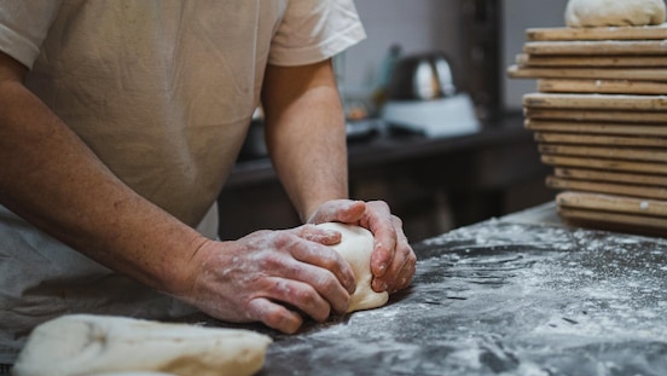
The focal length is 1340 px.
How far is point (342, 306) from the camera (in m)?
1.294
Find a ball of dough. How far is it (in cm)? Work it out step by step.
Position in the image: (138, 351)
Opposite edges: (22, 351), (264, 353)
Apparent span = √((264 - 22)² + (353 - 351)²) = 242 px
Real span ≈ 21.0 cm
Distance from the camera = focal length × real span / apparent span = 1340 × 21.0 / 242 = 116.3 cm
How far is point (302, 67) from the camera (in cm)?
159.3
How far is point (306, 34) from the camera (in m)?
1.564
